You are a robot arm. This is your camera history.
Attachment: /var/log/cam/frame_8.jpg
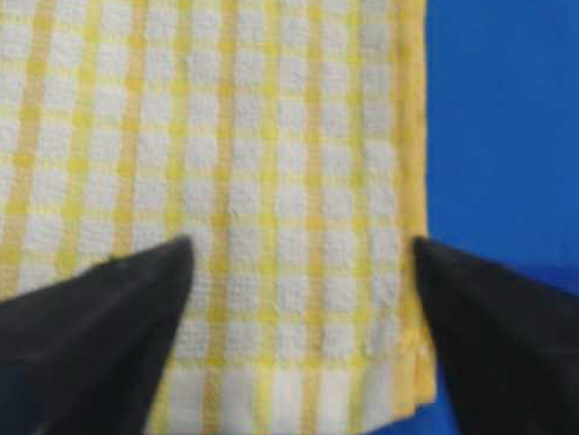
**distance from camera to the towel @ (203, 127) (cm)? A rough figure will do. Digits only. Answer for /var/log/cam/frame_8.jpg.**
21

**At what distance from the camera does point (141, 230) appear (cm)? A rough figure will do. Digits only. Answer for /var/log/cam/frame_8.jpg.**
20

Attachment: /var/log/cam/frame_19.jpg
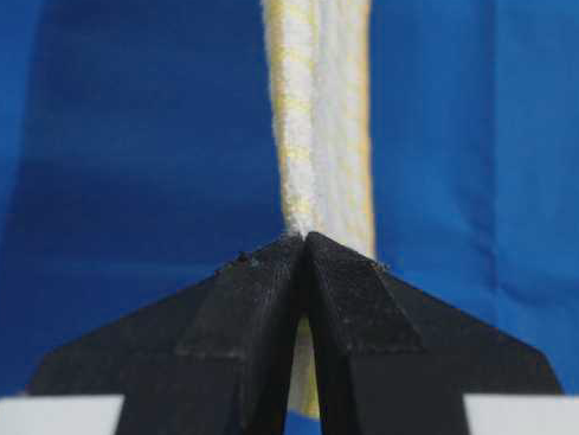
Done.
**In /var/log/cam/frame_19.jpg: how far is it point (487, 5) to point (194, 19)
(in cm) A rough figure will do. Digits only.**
13

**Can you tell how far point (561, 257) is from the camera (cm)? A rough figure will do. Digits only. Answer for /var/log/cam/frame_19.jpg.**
31

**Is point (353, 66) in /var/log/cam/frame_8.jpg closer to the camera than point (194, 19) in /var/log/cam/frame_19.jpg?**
yes

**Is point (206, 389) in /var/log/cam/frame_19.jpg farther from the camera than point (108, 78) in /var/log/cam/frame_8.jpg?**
no

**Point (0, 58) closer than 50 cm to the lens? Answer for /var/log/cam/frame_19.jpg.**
yes

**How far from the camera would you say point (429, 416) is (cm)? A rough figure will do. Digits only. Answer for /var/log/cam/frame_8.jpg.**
21

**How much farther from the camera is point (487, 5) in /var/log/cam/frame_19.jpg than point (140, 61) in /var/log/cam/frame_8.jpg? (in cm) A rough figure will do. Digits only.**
13

